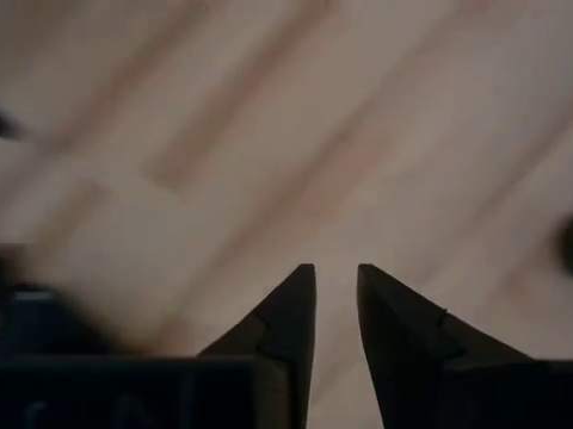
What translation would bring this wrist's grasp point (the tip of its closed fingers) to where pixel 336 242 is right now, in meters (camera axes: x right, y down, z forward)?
(0.026, 0.003, 0.206)

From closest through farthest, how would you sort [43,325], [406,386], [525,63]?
[406,386]
[43,325]
[525,63]

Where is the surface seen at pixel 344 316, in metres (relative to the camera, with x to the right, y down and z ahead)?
(0.048, 0.085, 0.318)

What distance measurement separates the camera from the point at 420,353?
0.202 feet

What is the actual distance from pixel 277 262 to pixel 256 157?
86 millimetres

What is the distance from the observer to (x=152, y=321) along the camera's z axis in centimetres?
31.4

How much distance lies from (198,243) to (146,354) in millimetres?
99

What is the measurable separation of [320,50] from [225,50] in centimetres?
7.5

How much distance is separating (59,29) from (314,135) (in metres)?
0.212

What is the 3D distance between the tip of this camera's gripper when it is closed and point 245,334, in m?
0.048

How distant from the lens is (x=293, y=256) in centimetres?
31.5

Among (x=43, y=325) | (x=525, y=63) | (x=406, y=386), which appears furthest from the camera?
(x=525, y=63)

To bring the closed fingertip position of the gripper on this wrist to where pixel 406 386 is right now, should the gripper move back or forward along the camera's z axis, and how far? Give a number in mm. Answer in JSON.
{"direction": "back", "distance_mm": 41}

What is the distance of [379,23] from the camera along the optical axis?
0.307 m

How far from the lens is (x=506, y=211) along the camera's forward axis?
316mm

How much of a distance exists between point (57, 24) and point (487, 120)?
349 mm

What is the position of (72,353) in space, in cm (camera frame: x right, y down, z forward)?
(-15.8, 10.3, 29.0)

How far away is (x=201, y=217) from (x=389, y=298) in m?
0.249

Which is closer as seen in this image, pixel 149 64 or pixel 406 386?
pixel 406 386

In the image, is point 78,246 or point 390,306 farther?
point 78,246

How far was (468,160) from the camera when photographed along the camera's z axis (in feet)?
1.028

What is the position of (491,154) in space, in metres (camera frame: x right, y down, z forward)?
(0.171, -0.050, 0.313)

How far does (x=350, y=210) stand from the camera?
0.314 m

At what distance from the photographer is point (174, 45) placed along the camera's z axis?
305mm

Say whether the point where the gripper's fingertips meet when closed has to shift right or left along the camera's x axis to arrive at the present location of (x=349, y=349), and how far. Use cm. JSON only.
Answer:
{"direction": "right", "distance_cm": 3.7}

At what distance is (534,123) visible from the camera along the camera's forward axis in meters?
0.313

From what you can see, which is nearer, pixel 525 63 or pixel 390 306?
pixel 390 306
